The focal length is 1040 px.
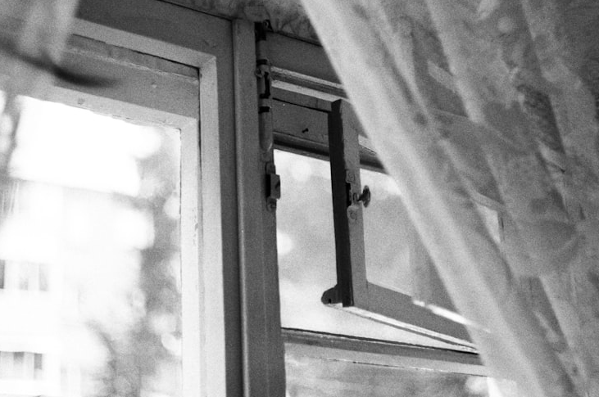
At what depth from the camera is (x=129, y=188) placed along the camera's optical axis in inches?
67.8

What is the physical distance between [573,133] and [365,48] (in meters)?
0.32

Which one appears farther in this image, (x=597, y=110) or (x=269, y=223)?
(x=269, y=223)

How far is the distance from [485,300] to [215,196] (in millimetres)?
606

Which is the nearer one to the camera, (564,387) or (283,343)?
(564,387)

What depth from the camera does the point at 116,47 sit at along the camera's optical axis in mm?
1764

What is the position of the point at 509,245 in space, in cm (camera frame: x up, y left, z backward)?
(-6, -26, -130)

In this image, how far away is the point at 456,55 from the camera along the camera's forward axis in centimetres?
137

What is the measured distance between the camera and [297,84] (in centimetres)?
195

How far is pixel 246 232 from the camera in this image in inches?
67.2

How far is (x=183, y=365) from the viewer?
1.67m

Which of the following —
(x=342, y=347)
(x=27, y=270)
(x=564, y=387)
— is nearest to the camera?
(x=564, y=387)

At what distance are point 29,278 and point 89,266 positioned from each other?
0.13 metres

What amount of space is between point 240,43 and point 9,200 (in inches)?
33.7

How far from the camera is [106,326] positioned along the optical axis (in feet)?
5.23

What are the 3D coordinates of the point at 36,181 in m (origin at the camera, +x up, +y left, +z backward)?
(0.03, 0.41, -1.62)

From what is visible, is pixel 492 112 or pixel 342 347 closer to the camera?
pixel 492 112

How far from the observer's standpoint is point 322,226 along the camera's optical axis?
191 centimetres

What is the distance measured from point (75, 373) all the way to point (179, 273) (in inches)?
10.2

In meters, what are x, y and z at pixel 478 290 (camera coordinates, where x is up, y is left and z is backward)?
(-0.11, -0.22, -1.27)

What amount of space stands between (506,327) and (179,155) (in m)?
0.76

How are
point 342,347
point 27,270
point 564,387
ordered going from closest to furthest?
point 564,387 < point 27,270 < point 342,347

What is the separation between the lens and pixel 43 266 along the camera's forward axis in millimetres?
1557
